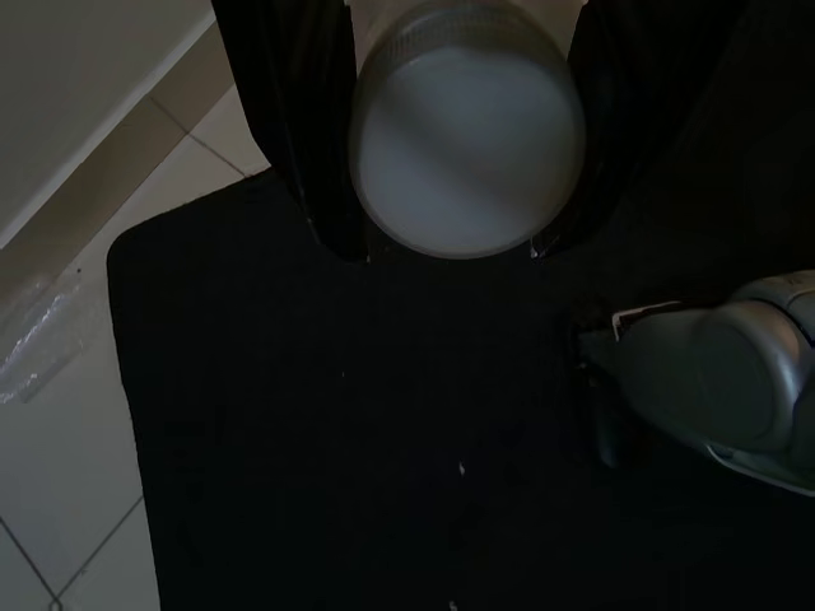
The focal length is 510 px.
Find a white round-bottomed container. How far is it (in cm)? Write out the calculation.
Pixel: (465, 140)
Opposite edges: (352, 129), (583, 129)
Size in pixels = 583 - 352 = 231 px
Actual size ≈ 3.5 cm
Distance from the camera = focal length * actual size / size in pixels = 510 * 3.5 / 231 = 7.7 cm
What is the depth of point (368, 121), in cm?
7.4
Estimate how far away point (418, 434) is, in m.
0.543
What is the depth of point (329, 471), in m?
0.549
